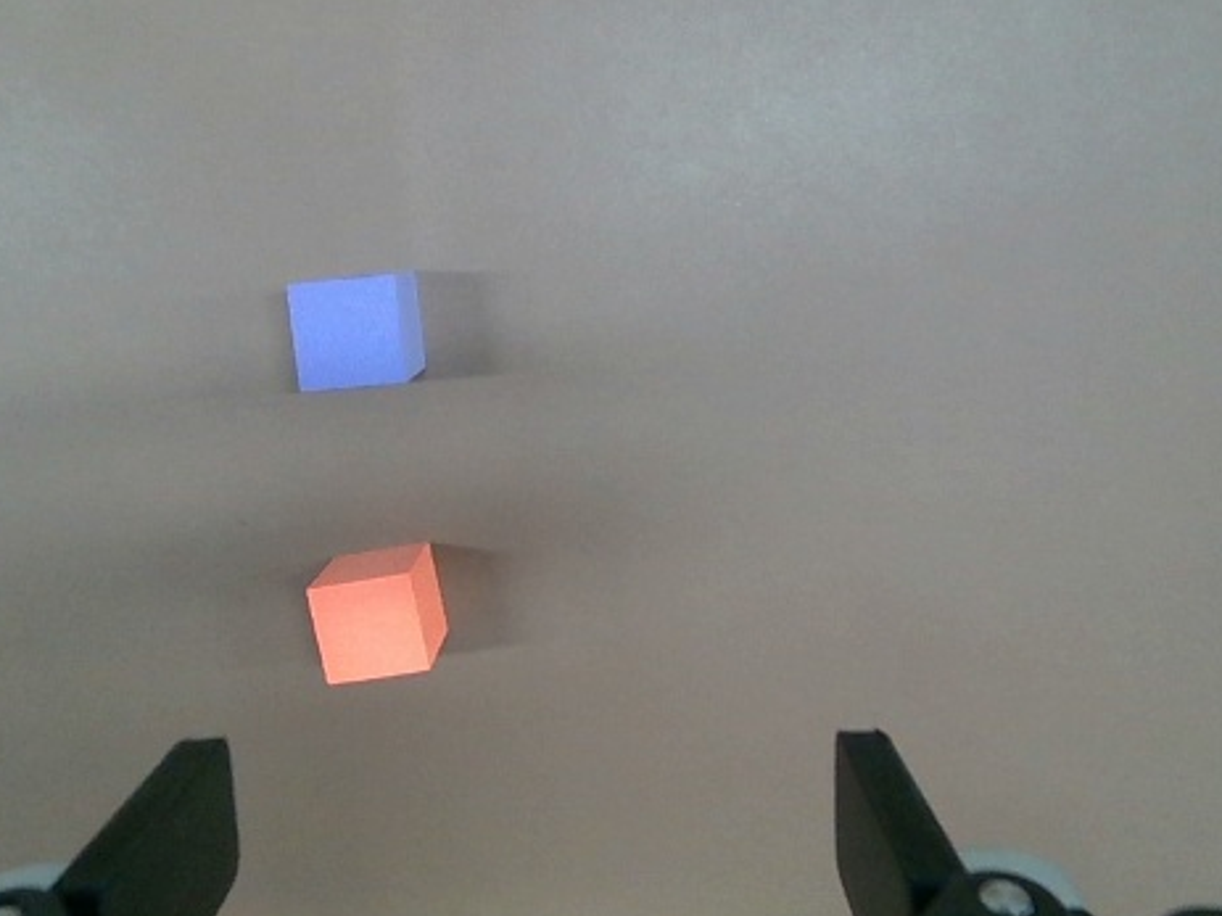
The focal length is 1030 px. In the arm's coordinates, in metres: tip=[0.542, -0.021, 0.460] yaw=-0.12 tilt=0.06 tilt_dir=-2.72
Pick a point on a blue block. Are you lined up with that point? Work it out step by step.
Blue block: at (352, 323)
Where the gripper would land: (616, 365)
Offset right in the image ~ -0.143 m
Offset up in the image ~ 0.033 m
Image right, in the arm's axes = (cos(yaw), sin(yaw)) = (cos(-0.12), sin(-0.12)) = (0.993, -0.120)
Image up, in the arm's axes = (-sin(yaw), cos(yaw)) = (0.120, 0.993)
Move = offset right * image right + offset up * image up = -0.143 * (0.993, -0.120) + 0.033 * (0.120, 0.993) = (-0.138, 0.050) m
Goal = tip + move = (0.542, -0.021) + (-0.138, 0.050) = (0.404, 0.029) m
Distance to move = sqrt((-0.138)**2 + 0.050**2) = 0.147 m
Lined up (within 0.02 m)? 0.147 >= 0.02, so no
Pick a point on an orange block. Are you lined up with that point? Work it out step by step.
Orange block: at (376, 605)
Where the gripper would land: (616, 365)
Offset right in the image ~ -0.139 m
Offset up in the image ~ -0.132 m
Image right, in the arm's axes = (cos(yaw), sin(yaw)) = (cos(-0.12), sin(-0.12)) = (0.993, -0.120)
Image up, in the arm's axes = (-sin(yaw), cos(yaw)) = (0.120, 0.993)
Move = offset right * image right + offset up * image up = -0.139 * (0.993, -0.120) + (-0.132) * (0.120, 0.993) = (-0.154, -0.114) m
Goal = tip + move = (0.542, -0.021) + (-0.154, -0.114) = (0.388, -0.135) m
Distance to move = sqrt((-0.154)**2 + (-0.114)**2) = 0.192 m
Lined up (within 0.02 m)? 0.192 >= 0.02, so no
